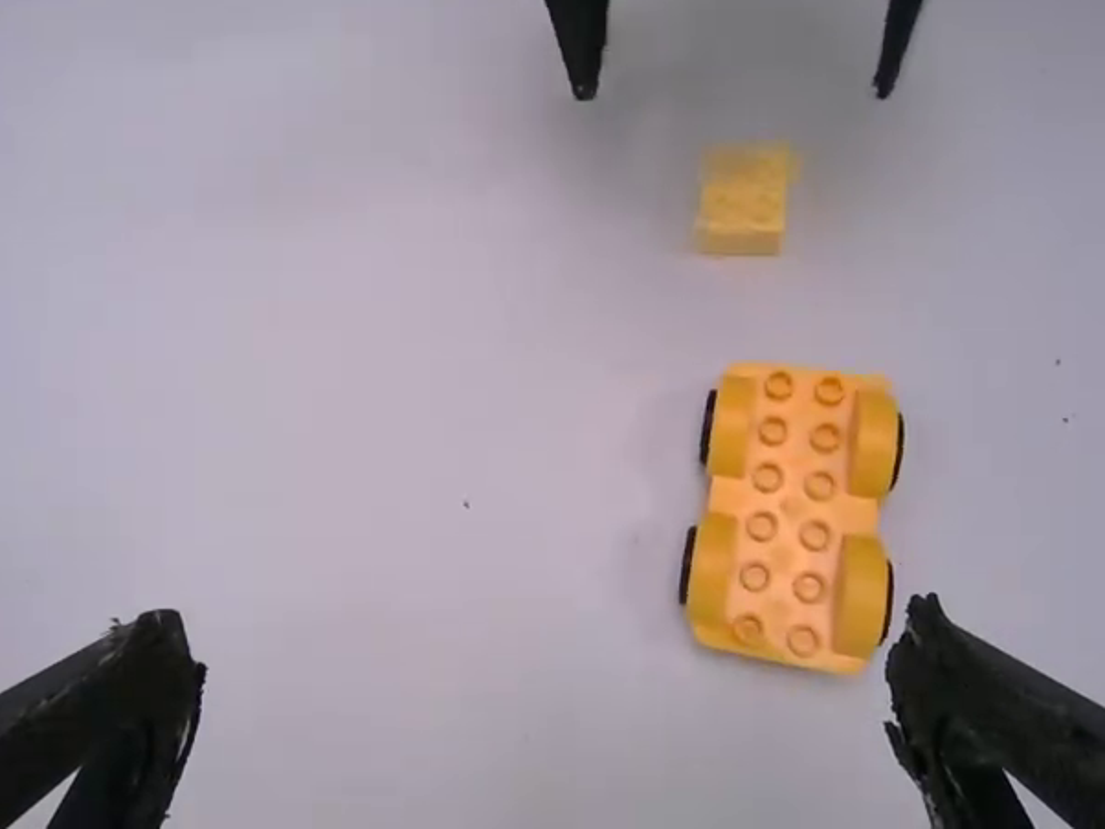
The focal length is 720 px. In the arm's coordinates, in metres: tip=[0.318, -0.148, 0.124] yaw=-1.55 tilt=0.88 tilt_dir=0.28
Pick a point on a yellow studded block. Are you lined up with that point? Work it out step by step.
Yellow studded block: at (747, 178)
Spot straight below the gripper: (682, 673)
Offset right in the picture ≈ 0.042 m
Offset up in the picture ≈ 0.174 m
Picture right, in the arm's axes = (cos(yaw), sin(yaw)) = (cos(-1.55), sin(-1.55)) = (0.021, -1.000)
Picture up, in the arm's axes = (-sin(yaw), cos(yaw)) = (1.000, 0.021)
Move = offset right × picture right + offset up × picture up = 0.042 × (0.021, -1.000) + 0.174 × (1.000, 0.021) = (0.175, -0.038) m
Target = tip + move = (0.318, -0.148) + (0.175, -0.038) = (0.493, -0.186) m
Length of the move = √(0.175² + (-0.038)²) = 0.179 m
Lined up (within 0.02 m)? 0.179 ≥ 0.02, so no
